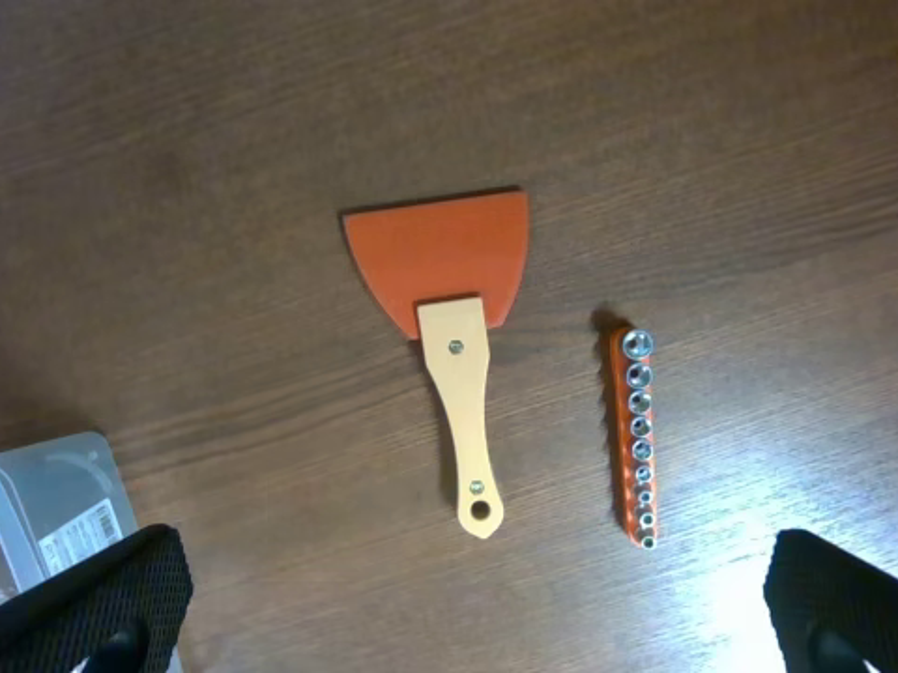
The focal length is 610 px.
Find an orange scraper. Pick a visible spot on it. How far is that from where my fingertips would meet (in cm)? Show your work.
Where the fingertips would meet: at (470, 557), depth ≈ 9.5 cm
Orange scraper: at (442, 249), depth ≈ 32.3 cm
Ahead = object depth − fingertip depth = 32.3 − 9.5 = 22.8 cm
Right of the fingertips ≈ -1.5 cm
Down from the fingertips ≈ -8.0 cm
Distance = √(ahead² + right² + down²) = √(22.8² + (-1.5)² + (-8.0)²) = 24.2 cm
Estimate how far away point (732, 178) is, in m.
0.33
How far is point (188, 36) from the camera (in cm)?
32.1
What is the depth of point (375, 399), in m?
0.34
